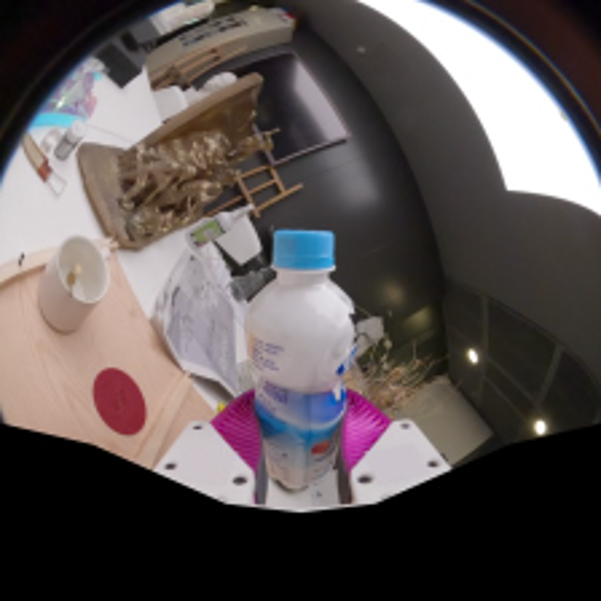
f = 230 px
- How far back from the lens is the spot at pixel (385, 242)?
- 250 cm from the camera.
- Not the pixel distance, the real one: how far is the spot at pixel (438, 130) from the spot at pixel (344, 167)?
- Roughly 112 cm in a straight line.
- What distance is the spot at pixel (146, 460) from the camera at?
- 18 cm or so.
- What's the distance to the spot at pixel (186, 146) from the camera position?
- Around 41 cm.
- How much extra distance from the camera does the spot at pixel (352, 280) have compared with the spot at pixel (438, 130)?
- Depth difference is 123 cm.
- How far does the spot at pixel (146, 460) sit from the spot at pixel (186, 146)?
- Around 60 cm, point to point.
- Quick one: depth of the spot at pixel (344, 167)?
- The spot at pixel (344, 167) sits about 217 cm away.
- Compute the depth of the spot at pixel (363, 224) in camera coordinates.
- The camera is 240 cm from the spot at pixel (363, 224).
